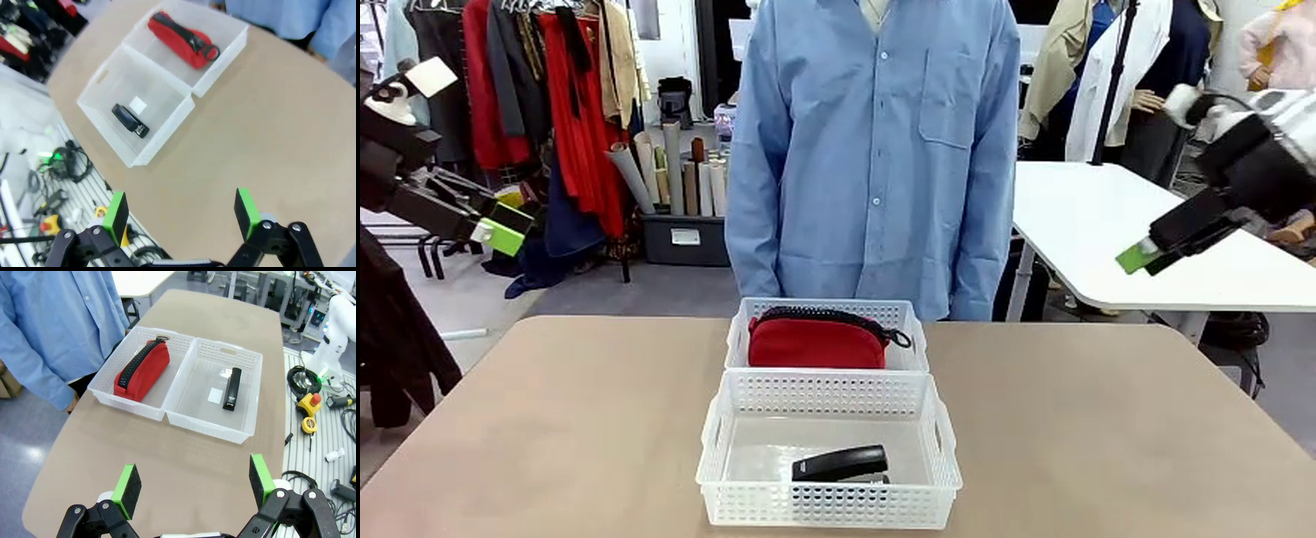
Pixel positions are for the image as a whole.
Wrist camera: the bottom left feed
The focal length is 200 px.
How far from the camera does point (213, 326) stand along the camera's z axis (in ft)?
2.509

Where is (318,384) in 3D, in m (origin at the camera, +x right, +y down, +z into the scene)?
(0.614, -0.102, 0.738)

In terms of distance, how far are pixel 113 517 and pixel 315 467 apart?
2.406 ft

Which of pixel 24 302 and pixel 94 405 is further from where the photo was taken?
pixel 94 405

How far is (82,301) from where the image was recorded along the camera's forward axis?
0.488 metres

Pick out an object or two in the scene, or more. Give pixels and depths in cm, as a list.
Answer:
- small white label [215, 395]: 57.3 cm

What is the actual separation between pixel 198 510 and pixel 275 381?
465 mm

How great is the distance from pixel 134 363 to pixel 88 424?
0.210 meters

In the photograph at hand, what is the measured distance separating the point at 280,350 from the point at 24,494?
1.957 m

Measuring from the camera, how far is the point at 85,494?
1.360 ft

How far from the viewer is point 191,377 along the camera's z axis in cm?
60.9

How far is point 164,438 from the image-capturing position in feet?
1.647

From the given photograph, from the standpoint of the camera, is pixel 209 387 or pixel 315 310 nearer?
pixel 209 387

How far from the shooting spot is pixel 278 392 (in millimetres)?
589

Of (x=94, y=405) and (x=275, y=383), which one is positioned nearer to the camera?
(x=94, y=405)

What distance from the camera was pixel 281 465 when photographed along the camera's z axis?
1.505ft

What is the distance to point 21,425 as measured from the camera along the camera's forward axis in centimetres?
152.3

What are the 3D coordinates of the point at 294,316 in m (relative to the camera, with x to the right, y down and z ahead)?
(1.530, -1.203, 2.181)
